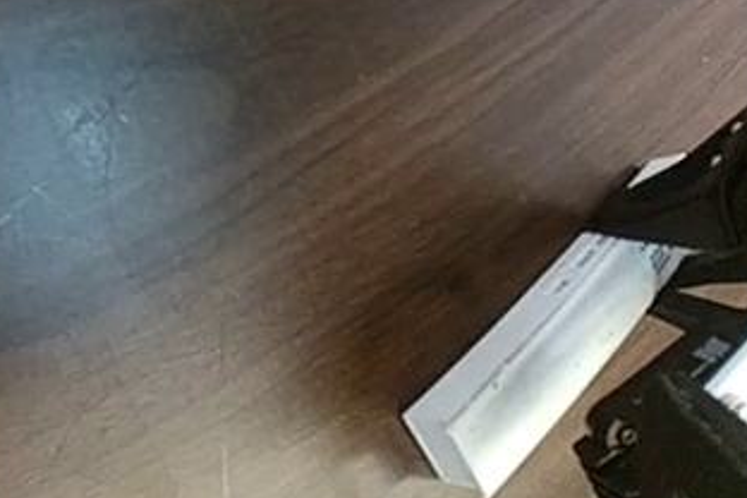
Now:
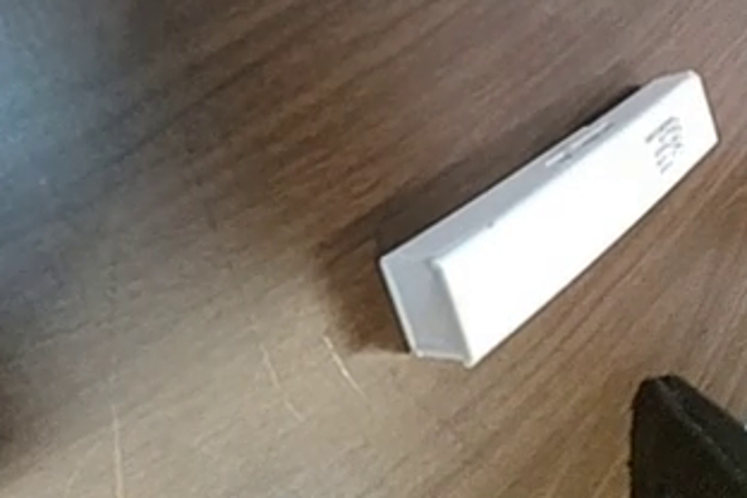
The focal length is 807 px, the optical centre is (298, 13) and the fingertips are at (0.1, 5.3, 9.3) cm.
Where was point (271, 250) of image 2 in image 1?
[348, 293]
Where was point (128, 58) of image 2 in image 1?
[234, 147]
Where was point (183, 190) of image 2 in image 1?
[278, 247]
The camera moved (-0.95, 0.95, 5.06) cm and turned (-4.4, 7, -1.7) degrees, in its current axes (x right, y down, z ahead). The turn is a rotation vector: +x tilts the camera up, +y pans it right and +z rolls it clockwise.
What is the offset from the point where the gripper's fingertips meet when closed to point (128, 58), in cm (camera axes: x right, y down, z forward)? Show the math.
Same point in image 1: (234, 147)
Lens distortion: small
With the camera's turn undone = (234, 147) rotated by (4.4, -7, 1.7) degrees = (131, 82)
Parallax in y = 82 - 58 = 24 px
Pixels from centre = 82 - 13 = 69 px
Depth = (focal length * move down - pixels from centre * move ahead) / parallax = (807 * 0.95 - 69 * 5.06) / 24 = (766.65 - 349.14) / 24 = 417.51 / 24 = 17.4 cm
Right of the camera = (x - centre x) * depth / focal length = (128 - 298) * 17.4 / 807 = -3.7 cm
Down from the camera = (y - centre y) * depth / focal length = (58 - 13) * 17.4 / 807 = 1.0 cm
Offset = (right, down, depth) - fingertips = (-3.7, 1.0, 17.4) - (0.1, 5.3, 9.3) = (-3.8, -4.3, 8.1) cm
Would closing now pinch that exact spot? no
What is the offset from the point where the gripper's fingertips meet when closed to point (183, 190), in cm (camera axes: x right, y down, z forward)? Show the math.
Same point in image 1: (278, 247)
Lens distortion: small
With the camera's turn undone = (278, 247) rotated by (4.4, -7, 1.7) degrees = (174, 181)
Parallax in x = 174 - 183 = -9 px, too small to triangulate
Depth by eye ≈ 17.2 cm
Right of the camera = (x - centre x) * depth / focal length = (183 - 298) * 17.2 / 807 = -2.5 cm
Down from the camera = (y - centre y) * depth / focal length = (190 - 13) * 17.2 / 807 = 3.8 cm
Offset = (right, down, depth) - fingertips = (-2.5, 3.8, 17.2) - (0.1, 5.3, 9.3) = (-2.6, -1.5, 7.9) cm
Would closing now pinch that exact spot? no
